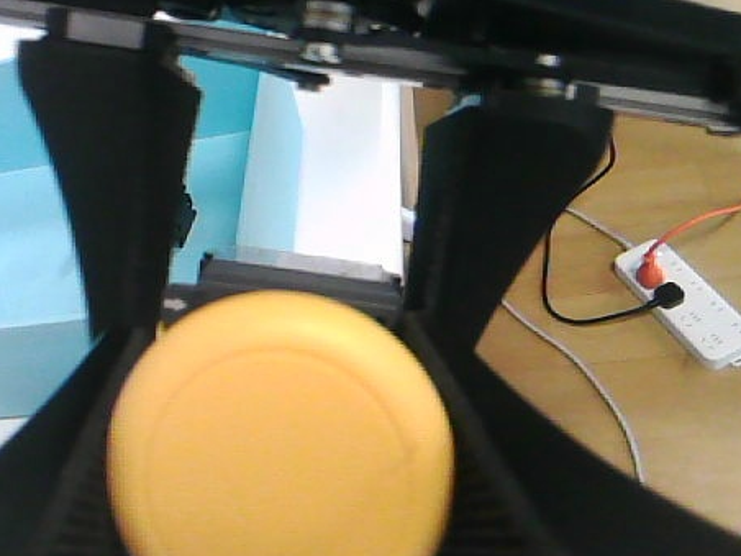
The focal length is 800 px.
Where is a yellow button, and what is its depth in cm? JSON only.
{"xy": [279, 443], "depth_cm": 8.7}
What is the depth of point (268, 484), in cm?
8.7
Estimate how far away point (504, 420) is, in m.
0.086
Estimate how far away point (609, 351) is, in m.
1.244
